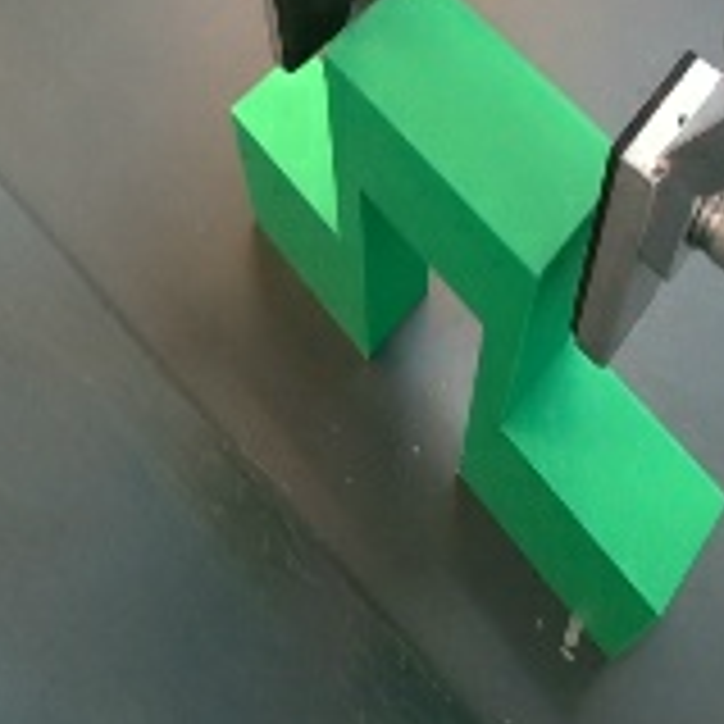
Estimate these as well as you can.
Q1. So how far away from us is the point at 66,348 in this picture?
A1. About 214 millimetres.

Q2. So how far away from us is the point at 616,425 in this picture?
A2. About 180 millimetres.

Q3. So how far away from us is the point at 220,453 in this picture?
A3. About 217 millimetres.

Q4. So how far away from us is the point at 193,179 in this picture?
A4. About 268 millimetres.

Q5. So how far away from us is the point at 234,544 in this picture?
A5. About 192 millimetres.

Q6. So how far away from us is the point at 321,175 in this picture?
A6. About 210 millimetres.

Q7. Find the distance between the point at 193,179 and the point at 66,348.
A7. About 76 millimetres.

